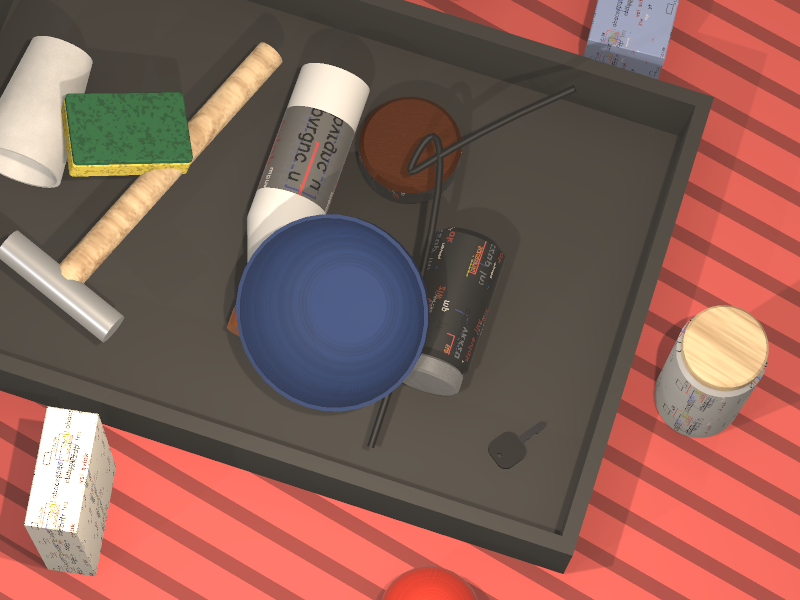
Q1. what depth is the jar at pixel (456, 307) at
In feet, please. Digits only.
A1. 6.5

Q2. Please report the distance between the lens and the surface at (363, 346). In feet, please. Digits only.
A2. 6.5

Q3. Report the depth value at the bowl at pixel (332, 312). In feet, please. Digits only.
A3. 6.5

